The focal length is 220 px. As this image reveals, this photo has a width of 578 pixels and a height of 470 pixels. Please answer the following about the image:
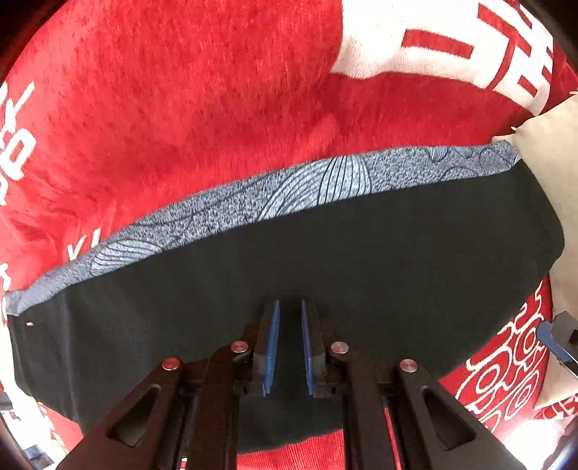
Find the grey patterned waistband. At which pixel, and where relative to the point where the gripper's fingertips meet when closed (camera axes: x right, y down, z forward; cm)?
(253,213), offset (-2.6, -5.7, 2.3)

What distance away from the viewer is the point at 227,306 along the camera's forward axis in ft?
0.440

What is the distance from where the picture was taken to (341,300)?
0.132 m

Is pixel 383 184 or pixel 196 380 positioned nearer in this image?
pixel 196 380

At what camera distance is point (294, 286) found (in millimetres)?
137

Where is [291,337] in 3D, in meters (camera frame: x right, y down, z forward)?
(0.001, 0.054, 0.123)

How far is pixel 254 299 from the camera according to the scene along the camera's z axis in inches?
5.29

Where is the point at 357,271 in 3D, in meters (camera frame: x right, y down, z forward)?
(0.043, 0.017, 0.139)

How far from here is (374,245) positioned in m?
0.144

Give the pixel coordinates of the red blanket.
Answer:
(188, 109)

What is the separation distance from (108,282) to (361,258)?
204 mm

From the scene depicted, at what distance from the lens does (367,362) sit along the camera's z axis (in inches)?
2.79

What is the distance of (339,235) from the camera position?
0.148m

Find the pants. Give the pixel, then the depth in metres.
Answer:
(325, 260), 0.142 metres

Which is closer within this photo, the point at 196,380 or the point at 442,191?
the point at 196,380

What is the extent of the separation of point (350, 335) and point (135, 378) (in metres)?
0.162

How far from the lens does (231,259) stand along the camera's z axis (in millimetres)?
146

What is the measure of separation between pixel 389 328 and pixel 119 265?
208mm

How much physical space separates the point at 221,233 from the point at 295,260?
0.182 ft

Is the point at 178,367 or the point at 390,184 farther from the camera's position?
the point at 390,184
